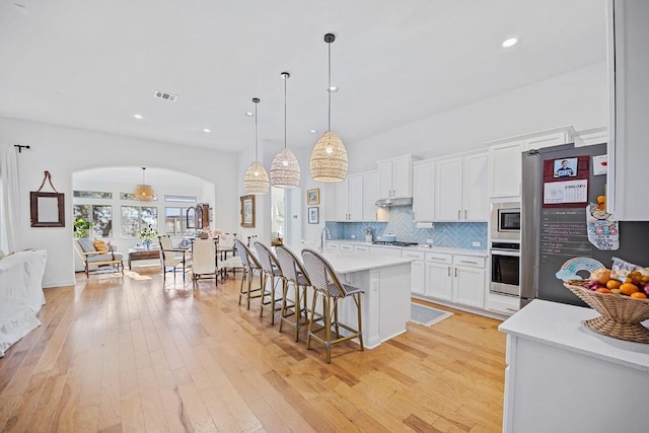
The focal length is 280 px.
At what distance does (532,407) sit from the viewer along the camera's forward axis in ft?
3.76

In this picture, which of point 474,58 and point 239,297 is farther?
point 239,297

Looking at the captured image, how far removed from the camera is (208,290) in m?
5.15

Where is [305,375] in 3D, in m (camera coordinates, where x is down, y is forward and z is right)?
(1.35, 2.33, -0.16)

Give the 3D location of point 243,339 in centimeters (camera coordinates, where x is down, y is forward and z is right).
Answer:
(135, 303, -89)

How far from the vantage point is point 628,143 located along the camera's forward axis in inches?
39.9

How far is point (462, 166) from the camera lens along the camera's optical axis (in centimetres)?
410

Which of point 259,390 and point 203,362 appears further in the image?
point 203,362

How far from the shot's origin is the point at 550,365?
1.10 m

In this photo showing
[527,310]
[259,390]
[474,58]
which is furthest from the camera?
[474,58]

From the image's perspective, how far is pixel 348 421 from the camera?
1.80 meters

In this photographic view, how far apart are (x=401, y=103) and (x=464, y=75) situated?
3.34 ft

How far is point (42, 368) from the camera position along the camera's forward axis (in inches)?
95.3

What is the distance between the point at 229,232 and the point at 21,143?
425 centimetres

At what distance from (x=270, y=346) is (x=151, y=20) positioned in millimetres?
3297

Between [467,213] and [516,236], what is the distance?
2.65 feet

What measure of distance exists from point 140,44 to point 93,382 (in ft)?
10.4

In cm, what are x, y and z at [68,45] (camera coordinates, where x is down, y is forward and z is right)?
(-177, 285, -265)

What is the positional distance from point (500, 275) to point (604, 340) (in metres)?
2.73

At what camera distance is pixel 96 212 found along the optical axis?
29.3ft

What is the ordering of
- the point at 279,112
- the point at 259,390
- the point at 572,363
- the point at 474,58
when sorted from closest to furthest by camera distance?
the point at 572,363 < the point at 259,390 < the point at 474,58 < the point at 279,112

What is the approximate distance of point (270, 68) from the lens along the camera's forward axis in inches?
129
